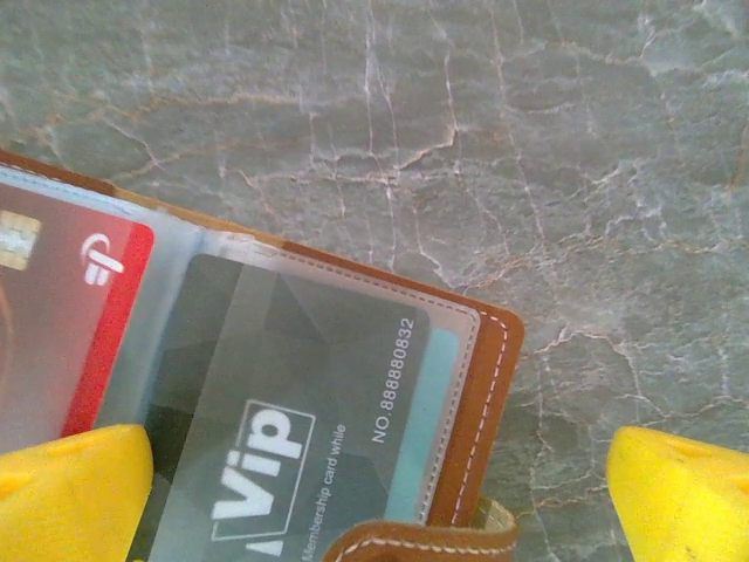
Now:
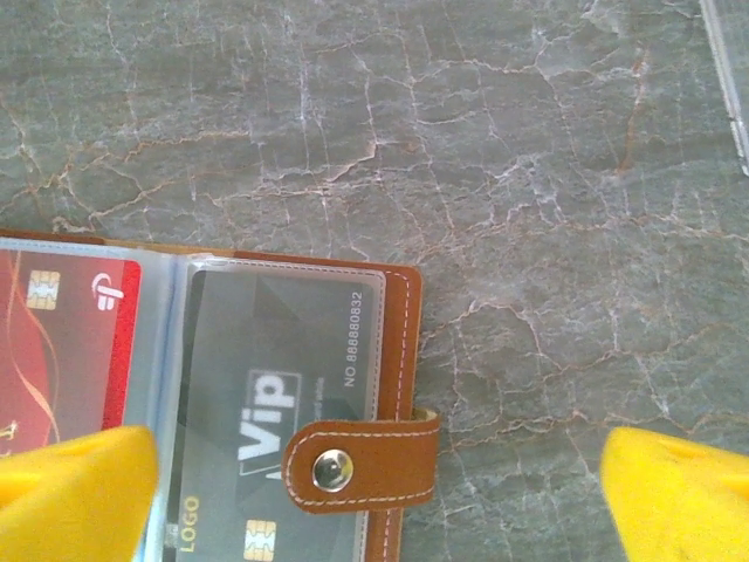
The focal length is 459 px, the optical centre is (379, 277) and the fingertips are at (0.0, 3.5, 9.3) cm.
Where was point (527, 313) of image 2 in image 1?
[625, 346]
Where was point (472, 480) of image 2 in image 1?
[556, 551]
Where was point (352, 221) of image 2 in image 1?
[423, 220]
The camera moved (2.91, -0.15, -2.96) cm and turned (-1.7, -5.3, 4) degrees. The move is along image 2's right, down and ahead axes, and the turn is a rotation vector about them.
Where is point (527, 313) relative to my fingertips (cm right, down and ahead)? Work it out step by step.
Match in image 1: (625, 346)
Lens distortion: small
With the camera's turn undone = (625, 346) rotated by (1.7, 5.3, -4) degrees = (686, 316)
Parallax in x = 686 - 527 = 159 px
Pixels from centre = 686 - 379 = 307 px
Depth = (focal length * move right - pixels from centre * move ahead) / parallax = (459 * 2.91 - 307 * (-2.96)) / 159 = (1335.69 - (-908.72)) / 159 = 2244.41 / 159 = 14.1 cm
Right of the camera = (x - centre x) * depth / focal length = (527 - 379) * 14.1 / 459 = 4.5 cm
Down from the camera = (y - centre y) * depth / focal length = (313 - 277) * 14.1 / 459 = 1.1 cm
Offset = (right, down, depth) - fingertips = (4.5, 1.1, 14.1) - (0.0, 3.5, 9.3) = (4.5, -2.4, 4.8) cm
Between the fingers? no
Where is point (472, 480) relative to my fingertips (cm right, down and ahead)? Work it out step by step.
Match in image 1: (556, 551)
Lens distortion: small
With the camera's turn undone = (556, 551) rotated by (1.7, 5.3, -4) degrees = (622, 529)
Parallax in x = 622 - 472 = 150 px
Pixels from centre = 622 - 379 = 243 px
Depth = (focal length * move right - pixels from centre * move ahead) / parallax = (459 * 2.91 - 243 * (-2.96)) / 150 = (1335.69 - (-719.28)) / 150 = 2054.97 / 150 = 13.7 cm
Right of the camera = (x - centre x) * depth / focal length = (472 - 379) * 13.7 / 459 = 2.8 cm
Down from the camera = (y - centre y) * depth / focal length = (480 - 277) * 13.7 / 459 = 6.1 cm
Offset = (right, down, depth) - fingertips = (2.8, 6.1, 13.7) - (0.0, 3.5, 9.3) = (2.8, 2.6, 4.4) cm
Between the fingers? no
